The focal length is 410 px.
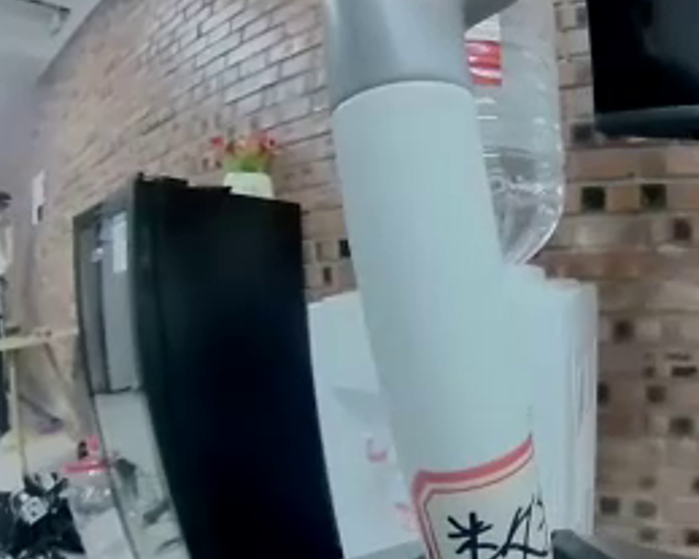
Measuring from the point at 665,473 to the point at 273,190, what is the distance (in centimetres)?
117.2

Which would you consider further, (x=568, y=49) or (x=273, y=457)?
(x=273, y=457)

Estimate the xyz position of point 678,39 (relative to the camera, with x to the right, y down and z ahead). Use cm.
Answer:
(27.0, -23.5, 26.4)

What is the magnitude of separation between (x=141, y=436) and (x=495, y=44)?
2.964 feet

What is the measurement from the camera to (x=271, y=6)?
1.202 m

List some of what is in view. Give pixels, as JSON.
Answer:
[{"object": "grey-white broom handle", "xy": [457, 282]}]

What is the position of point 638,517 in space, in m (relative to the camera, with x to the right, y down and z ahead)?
(0.548, 0.490, 0.596)

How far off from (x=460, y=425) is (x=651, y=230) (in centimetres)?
73.3

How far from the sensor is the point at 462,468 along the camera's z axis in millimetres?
59

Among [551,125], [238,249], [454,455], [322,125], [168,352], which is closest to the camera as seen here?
[454,455]

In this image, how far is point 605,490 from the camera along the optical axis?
640 mm

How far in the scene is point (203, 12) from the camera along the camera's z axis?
143.9 cm

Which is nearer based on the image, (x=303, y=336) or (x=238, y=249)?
(x=238, y=249)

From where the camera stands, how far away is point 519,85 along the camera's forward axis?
426mm

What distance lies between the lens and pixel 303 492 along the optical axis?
1023 mm

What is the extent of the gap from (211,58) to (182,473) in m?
1.246

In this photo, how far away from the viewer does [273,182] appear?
3.843 ft

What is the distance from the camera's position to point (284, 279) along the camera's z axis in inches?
40.64
